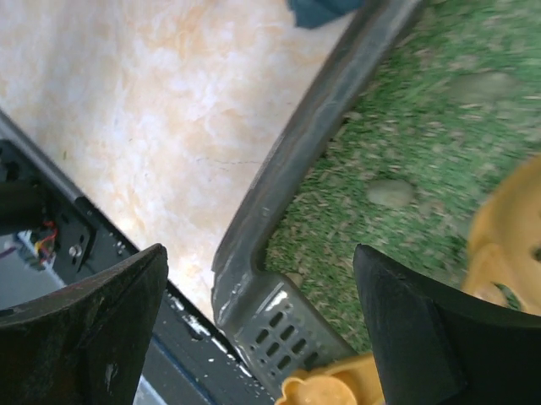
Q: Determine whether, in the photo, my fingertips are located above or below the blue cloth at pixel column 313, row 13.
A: below
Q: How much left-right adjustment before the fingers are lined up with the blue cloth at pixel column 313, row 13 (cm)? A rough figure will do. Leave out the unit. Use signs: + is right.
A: 3
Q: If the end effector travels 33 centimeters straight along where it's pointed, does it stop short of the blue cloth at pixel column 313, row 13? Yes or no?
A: no
